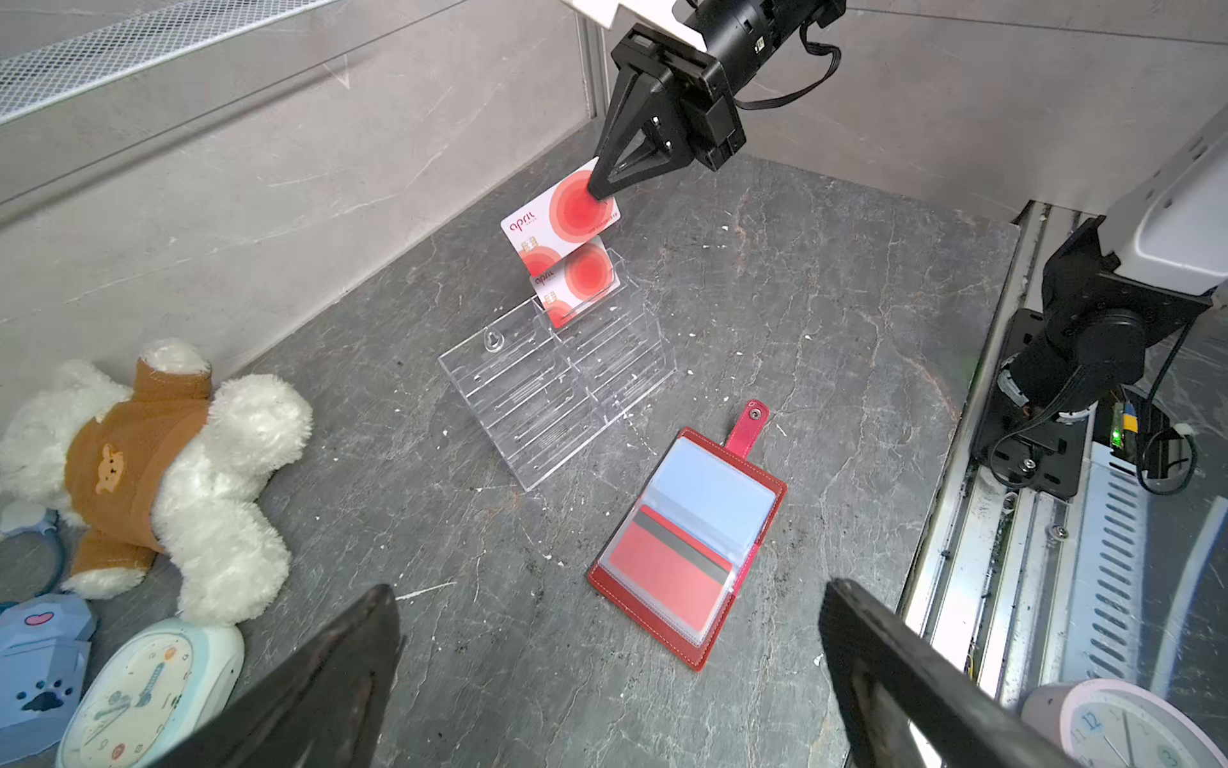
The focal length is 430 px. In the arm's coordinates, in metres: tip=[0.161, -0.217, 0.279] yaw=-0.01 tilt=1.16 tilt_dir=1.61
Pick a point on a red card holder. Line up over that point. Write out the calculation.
Red card holder: at (675, 569)
Going straight down, the gripper lands at: (653, 705)
Gap right in the picture ≈ 0.024 m
Gap up in the picture ≈ 0.080 m
Picture right, in the arm's axes = (cos(yaw), sin(yaw)) = (cos(-0.01), sin(-0.01)) = (1.000, -0.010)
Picture up, in the arm's axes = (-sin(yaw), cos(yaw)) = (0.010, 1.000)
Move = gap right × picture right + gap up × picture up = 0.024 × (1.000, -0.010) + 0.080 × (0.010, 1.000) = (0.025, 0.080) m
Target = tip + move = (0.161, -0.217) + (0.025, 0.080) = (0.186, -0.137) m
Distance to move = √(0.025² + 0.080²) = 0.084 m
Lined up already (within 0.02 m)? 0.084 ≥ 0.02, so no
